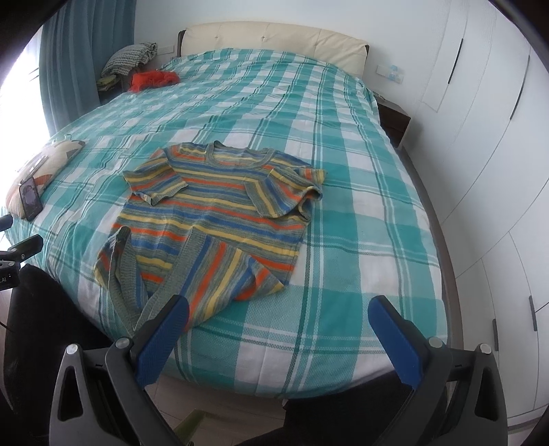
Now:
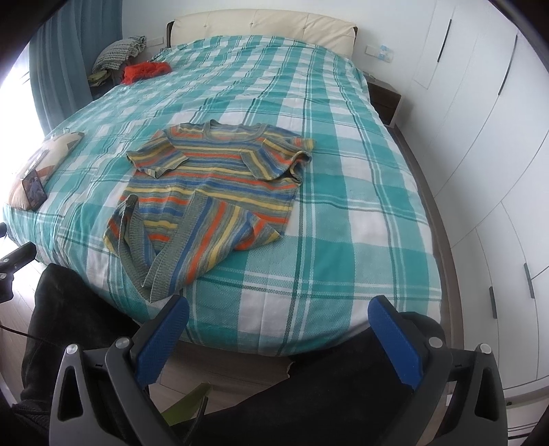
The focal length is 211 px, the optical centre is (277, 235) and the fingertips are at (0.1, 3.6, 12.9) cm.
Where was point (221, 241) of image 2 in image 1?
[219, 289]
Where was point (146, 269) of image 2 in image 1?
[138, 312]
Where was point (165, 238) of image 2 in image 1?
[159, 279]
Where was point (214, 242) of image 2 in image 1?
[212, 289]
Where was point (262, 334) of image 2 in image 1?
[260, 384]
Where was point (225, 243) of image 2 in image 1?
[224, 292]
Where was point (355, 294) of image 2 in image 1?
[360, 349]
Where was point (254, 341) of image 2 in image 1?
[251, 388]
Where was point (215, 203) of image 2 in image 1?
[215, 244]
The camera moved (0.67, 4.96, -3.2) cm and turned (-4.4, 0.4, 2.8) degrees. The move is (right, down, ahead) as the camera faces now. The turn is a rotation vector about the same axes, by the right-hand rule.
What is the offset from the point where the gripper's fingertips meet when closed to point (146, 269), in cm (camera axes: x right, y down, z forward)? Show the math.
In image 1: (138, 312)
Lens distortion: too large to triangulate
Depth: about 28.4 cm
Right of the camera: about -20.7 cm
Down from the camera: about 5.4 cm
From the fingertips = (right, down, depth) - fingertips = (-20.7, 5.4, 28.4) - (0.1, 3.6, 12.9) = (-20.8, 1.8, 15.5) cm
Is that point where the fingertips would close? no
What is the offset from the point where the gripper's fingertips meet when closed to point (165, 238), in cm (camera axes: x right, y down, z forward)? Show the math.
In image 1: (159, 279)
Lens distortion: too large to triangulate
Depth: about 31.7 cm
Right of the camera: about -18.6 cm
Down from the camera: about 0.4 cm
From the fingertips = (right, down, depth) - fingertips = (-18.6, 0.4, 31.7) - (0.1, 3.6, 12.9) = (-18.7, -3.2, 18.8) cm
Is that point where the fingertips would close? no
